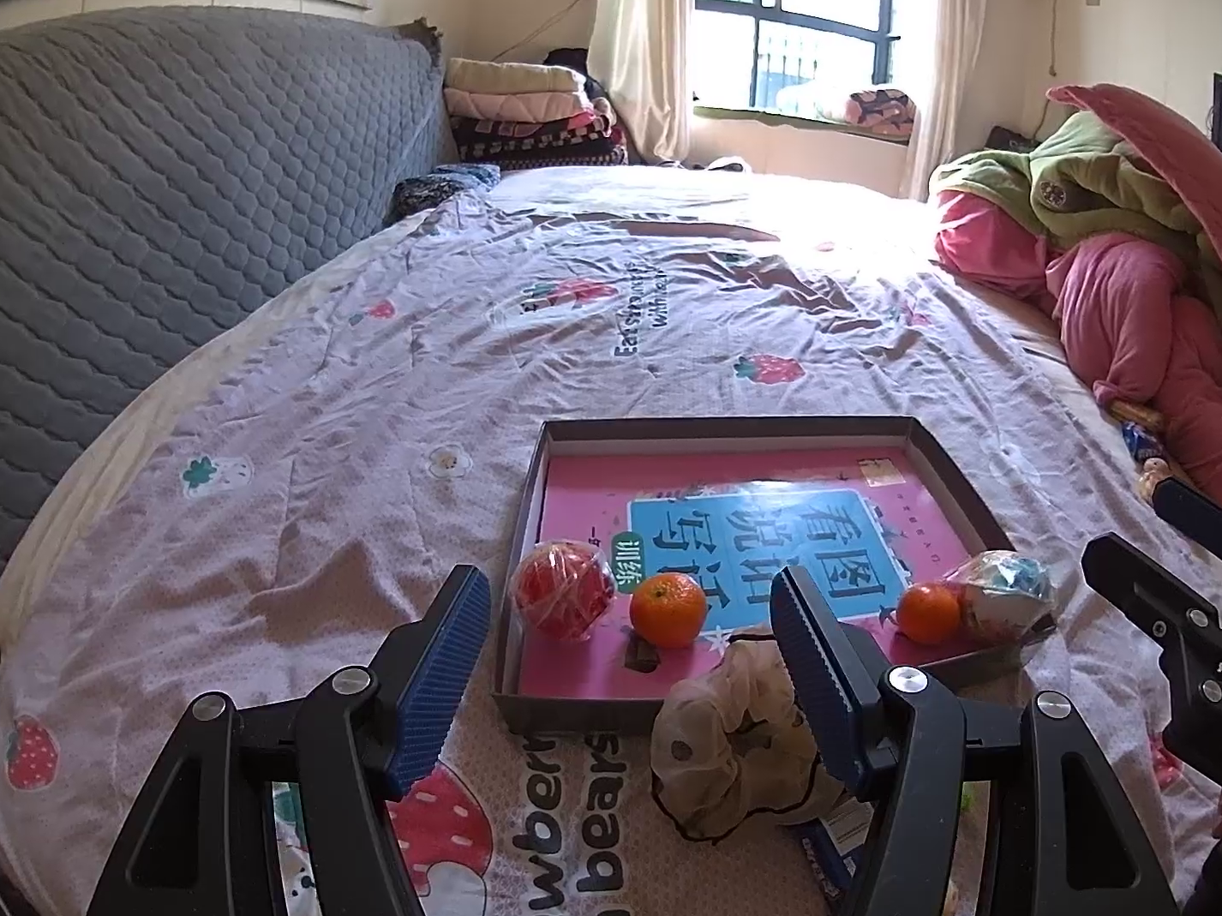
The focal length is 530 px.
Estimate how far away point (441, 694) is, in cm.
8.1
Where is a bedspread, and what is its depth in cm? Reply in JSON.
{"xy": [302, 466], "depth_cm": 36.1}
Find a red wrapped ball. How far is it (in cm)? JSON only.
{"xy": [563, 591], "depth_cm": 22.4}
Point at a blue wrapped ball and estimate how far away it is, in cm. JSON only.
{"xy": [1004, 591], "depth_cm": 20.9}
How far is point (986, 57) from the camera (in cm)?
199.4
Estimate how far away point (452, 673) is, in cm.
8.8
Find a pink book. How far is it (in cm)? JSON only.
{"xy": [584, 487], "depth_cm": 37.0}
